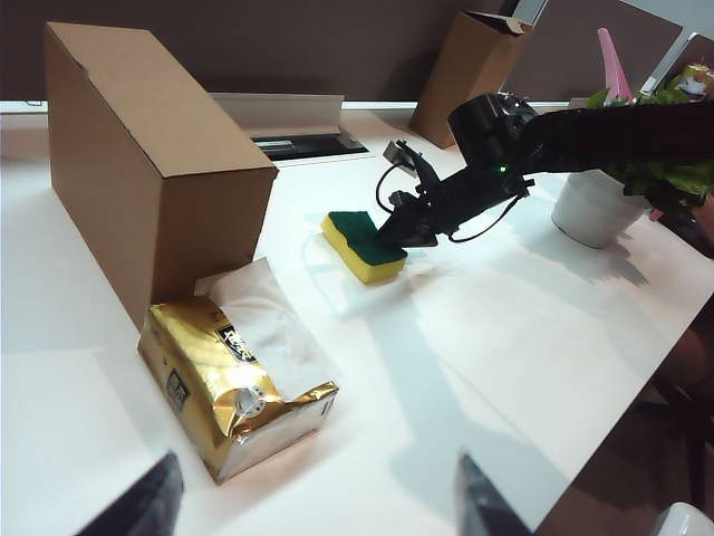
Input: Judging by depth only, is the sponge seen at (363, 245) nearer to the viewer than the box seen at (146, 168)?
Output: No.
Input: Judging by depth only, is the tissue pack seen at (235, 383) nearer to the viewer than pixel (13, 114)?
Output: Yes.
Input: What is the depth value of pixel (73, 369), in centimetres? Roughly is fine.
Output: Approximately 40 centimetres.
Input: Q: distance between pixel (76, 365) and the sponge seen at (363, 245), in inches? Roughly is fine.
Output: Approximately 13 inches.
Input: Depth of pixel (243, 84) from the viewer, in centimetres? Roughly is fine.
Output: Approximately 79 centimetres.
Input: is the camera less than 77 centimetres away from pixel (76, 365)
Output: Yes.
